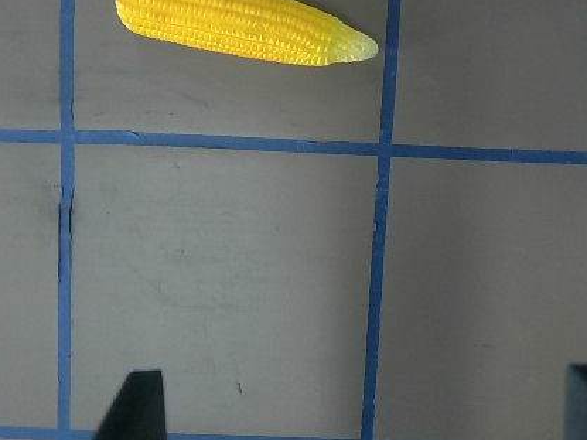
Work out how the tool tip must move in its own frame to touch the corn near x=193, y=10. 0.090m to the left, then 0.120m up, then 0.294m forward.
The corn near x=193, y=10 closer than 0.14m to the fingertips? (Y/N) N.
